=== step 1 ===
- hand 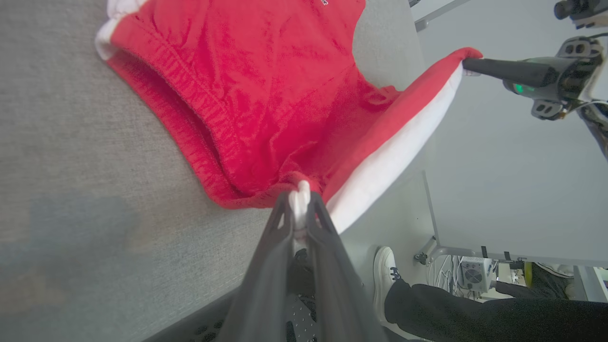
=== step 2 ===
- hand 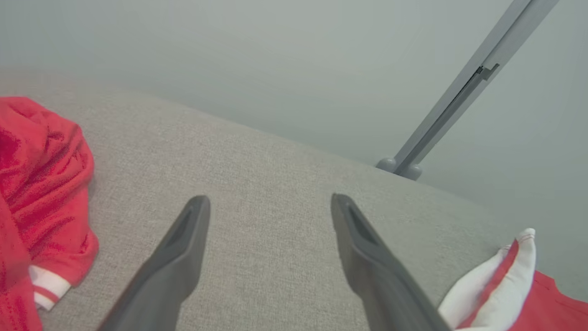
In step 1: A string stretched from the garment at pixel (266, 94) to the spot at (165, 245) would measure 0.128 m.
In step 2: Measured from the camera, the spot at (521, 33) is 0.554 m away.
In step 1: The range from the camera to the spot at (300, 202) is 0.089 m.
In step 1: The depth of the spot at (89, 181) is 0.119 m.
